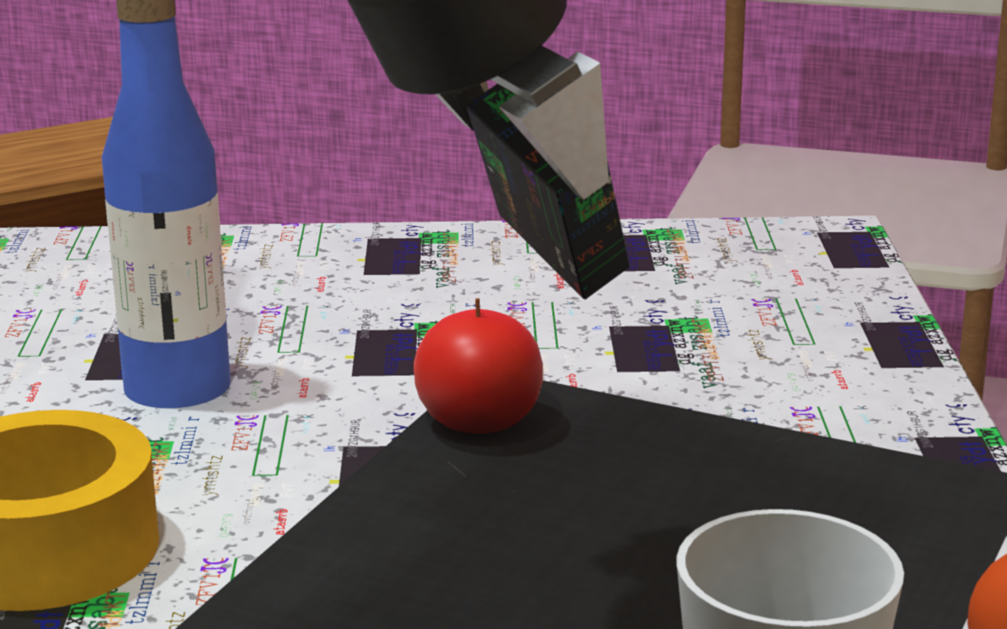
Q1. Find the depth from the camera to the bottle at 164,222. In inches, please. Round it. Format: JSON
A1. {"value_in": 40}

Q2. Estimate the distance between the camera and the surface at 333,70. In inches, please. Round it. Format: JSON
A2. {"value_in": 129}

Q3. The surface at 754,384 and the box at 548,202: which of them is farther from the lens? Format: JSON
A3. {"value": "surface at 754,384"}

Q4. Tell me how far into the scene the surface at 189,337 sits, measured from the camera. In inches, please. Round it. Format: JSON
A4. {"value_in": 41}

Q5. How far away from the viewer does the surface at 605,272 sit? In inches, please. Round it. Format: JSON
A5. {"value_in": 33}

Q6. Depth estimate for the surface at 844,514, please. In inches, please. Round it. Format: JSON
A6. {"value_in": 37}

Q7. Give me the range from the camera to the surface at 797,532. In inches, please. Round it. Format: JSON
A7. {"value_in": 29}

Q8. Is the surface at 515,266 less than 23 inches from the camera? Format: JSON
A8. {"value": false}

